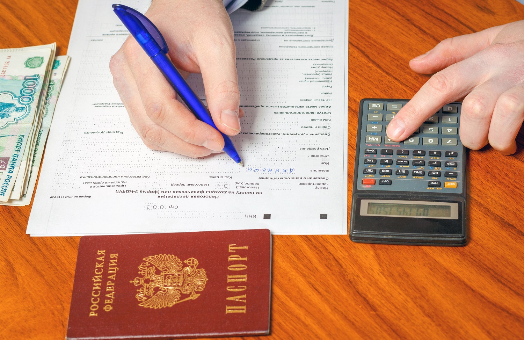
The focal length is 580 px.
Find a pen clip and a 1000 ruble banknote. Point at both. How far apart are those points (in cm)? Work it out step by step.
Pen clip: at (144, 24), depth ≈ 37.6 cm
1000 ruble banknote: at (39, 135), depth ≈ 42.8 cm
Difference in the image plane ≈ 11.3 cm
Depth difference = 42.8 - 37.6 = 5.2 cm
Total distance = √(difference in the image plane² + depth difference²) = √(11.3² + 5.2²) = 12.4 cm
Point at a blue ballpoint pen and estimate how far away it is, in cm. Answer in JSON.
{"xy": [167, 68], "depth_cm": 37.7}
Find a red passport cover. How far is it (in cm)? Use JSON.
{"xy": [172, 285], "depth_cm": 36.0}
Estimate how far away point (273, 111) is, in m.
0.425
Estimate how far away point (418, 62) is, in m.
0.422
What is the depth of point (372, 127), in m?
0.401
